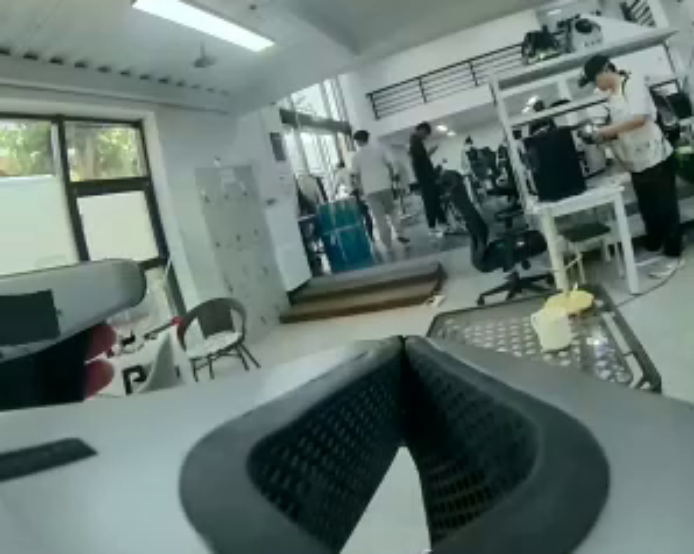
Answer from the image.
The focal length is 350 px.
Of the cup at pixel 555,322 and the spot at 140,257, which sits deeper in the scene?
A: the cup at pixel 555,322
B: the spot at 140,257
Answer:
B: the spot at 140,257
Of the spot at 229,80 and the spot at 252,24, which sits deeper in the scene?
A: the spot at 229,80
B: the spot at 252,24
Answer:
A: the spot at 229,80
Of the spot at 362,287 and the spot at 355,327, which sits deeper in the scene?
A: the spot at 362,287
B: the spot at 355,327
Answer:
A: the spot at 362,287
Of the spot at 136,215 and the spot at 324,236, which sits deeper in the scene?
A: the spot at 136,215
B: the spot at 324,236
Answer:
B: the spot at 324,236
